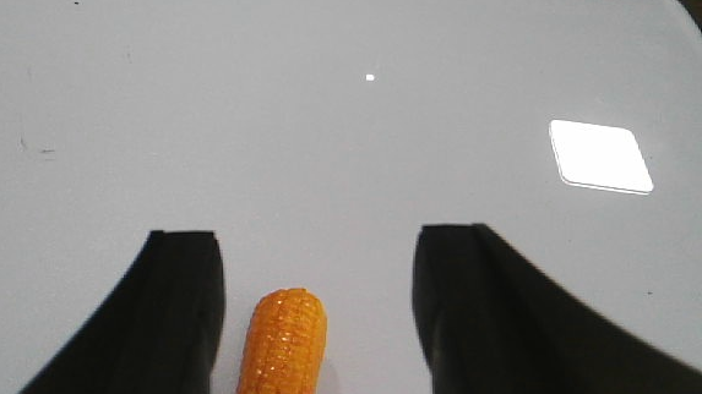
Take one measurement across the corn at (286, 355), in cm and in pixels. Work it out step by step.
Physical size ≈ 4.3 cm
Edges: (244, 347), (322, 362)
Size in pixels = √((322 - 244)² + (362 - 347)²) = 79 px
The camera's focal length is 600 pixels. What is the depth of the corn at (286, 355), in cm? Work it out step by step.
Depth = focal length × physical size / size in pixels = 600 × 4.3 / 79 = 32.7 cm
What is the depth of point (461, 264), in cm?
10.0
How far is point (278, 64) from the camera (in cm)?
58.2
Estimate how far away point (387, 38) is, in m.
0.63
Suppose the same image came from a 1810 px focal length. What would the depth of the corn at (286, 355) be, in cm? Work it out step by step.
Depth = focal length × physical size / size in pixels = 1810 × 4.3 / 79 = 98.5 cm
